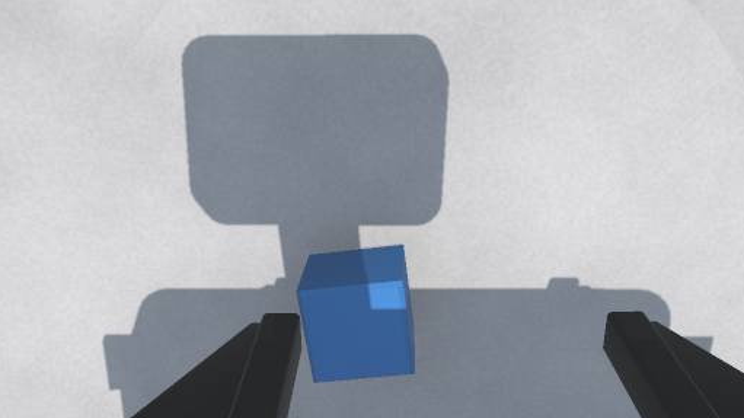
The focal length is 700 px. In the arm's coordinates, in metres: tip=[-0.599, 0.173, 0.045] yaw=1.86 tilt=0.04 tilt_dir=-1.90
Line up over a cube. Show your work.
Cube: pixel (357, 313)
Spot straight below the gripper: (444, 258)
Gap right in the picture ≈ -0.015 m
Gap up in the picture ≈ -0.003 m
Picture right, in the arm's axes = (cos(yaw), sin(yaw)) = (cos(1.86), sin(1.86)) = (-0.285, 0.958)
Picture up, in the arm's axes = (-sin(yaw), cos(yaw)) = (-0.958, -0.285)
Move = gap right · picture right + gap up · picture up = -0.015 · (-0.285, 0.958) + (-0.003) · (-0.958, -0.285) = (0.007, -0.014) m
Target = tip + move = (-0.599, 0.173) + (0.007, -0.014) = (-0.592, 0.159) m
Distance to move = √(0.007² + (-0.014)²) = 0.016 m
Lined up before moving (within 0.02 m)? 0.016 < 0.02, so yes
